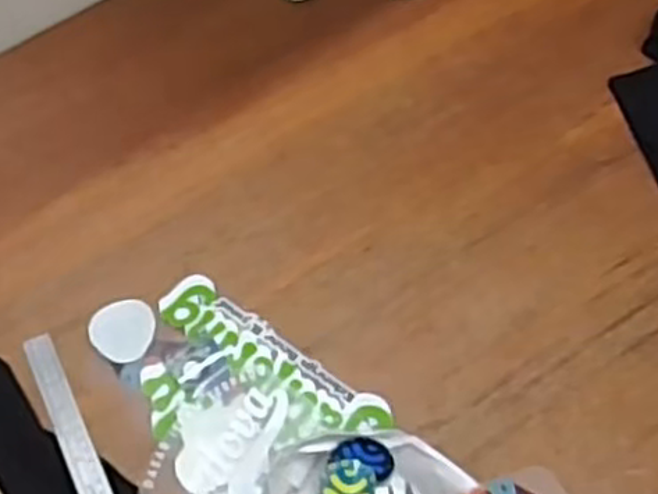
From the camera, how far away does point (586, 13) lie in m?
1.057

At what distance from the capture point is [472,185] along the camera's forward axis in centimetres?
93.2

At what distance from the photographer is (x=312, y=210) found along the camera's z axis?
91.5 centimetres

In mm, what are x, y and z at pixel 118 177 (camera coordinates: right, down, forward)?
(-215, -71, 928)

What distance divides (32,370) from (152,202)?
0.671ft

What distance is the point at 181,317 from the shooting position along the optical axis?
84.6 cm

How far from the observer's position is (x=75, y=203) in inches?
35.93

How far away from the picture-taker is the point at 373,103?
0.984 metres

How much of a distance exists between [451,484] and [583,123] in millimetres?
417

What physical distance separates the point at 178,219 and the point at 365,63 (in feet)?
0.907

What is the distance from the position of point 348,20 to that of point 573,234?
350mm

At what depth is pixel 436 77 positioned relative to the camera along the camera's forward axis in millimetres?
1005

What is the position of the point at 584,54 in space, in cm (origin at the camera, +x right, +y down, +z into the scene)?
(27.0, -20.8, 102.3)

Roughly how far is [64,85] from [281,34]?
247 millimetres

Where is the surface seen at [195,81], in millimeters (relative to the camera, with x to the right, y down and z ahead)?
(-147, -180, 993)

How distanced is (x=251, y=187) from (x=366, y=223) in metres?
0.121

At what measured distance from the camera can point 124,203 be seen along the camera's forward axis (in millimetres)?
914

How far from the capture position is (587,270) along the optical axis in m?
0.898
